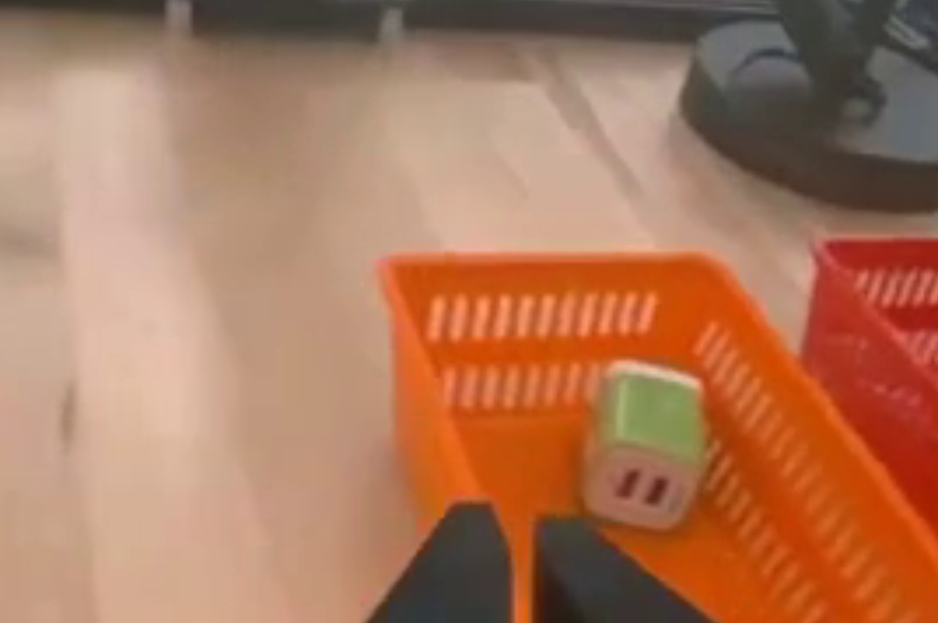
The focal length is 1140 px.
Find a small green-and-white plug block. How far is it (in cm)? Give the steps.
Pixel: (645, 446)
Edges: (634, 527), (661, 368)
Size in the image = sqrt((661 - 634)^2 + (527 - 368)^2) = 161 px
Physical size: about 4.8 cm
Depth = focal length * physical size / size in the image = 1140 * 4.8 / 161 = 34.0 cm
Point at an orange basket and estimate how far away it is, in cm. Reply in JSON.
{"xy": [719, 481], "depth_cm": 34.5}
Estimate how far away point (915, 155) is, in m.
0.528
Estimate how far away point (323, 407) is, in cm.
36.1
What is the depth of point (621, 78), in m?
0.600
